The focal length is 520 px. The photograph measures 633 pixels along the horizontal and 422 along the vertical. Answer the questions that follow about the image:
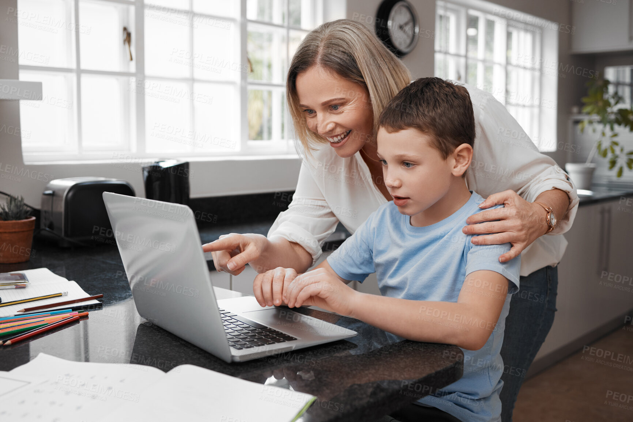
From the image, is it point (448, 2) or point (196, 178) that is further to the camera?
point (448, 2)

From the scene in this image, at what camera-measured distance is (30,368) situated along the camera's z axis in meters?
0.68

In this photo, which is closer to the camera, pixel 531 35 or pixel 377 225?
pixel 377 225

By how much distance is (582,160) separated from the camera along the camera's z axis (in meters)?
4.44

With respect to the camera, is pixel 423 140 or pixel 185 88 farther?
pixel 185 88

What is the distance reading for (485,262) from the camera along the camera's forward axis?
0.86 meters

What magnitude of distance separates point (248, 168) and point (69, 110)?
74cm

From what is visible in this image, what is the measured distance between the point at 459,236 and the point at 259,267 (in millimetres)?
440

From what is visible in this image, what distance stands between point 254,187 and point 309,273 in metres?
1.55

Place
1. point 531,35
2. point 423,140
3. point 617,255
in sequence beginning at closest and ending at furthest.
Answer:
point 423,140, point 617,255, point 531,35

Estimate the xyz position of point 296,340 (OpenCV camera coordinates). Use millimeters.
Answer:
(-29, 187, 752)

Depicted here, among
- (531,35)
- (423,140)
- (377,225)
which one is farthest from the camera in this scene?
(531,35)

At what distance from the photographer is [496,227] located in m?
0.91

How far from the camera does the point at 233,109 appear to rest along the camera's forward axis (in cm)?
243

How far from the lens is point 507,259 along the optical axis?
85cm

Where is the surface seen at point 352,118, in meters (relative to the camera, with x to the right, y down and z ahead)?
(0.08, -0.20, 1.15)

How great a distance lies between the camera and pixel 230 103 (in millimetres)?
2430

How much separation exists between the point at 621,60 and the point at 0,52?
4.32m

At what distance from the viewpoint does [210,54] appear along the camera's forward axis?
2.33 metres

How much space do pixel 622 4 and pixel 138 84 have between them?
11.7 feet

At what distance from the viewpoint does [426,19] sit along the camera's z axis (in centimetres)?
301

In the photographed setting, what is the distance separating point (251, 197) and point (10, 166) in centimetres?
94

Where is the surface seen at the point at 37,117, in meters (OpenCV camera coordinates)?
(-1.01, -0.34, 1.89)
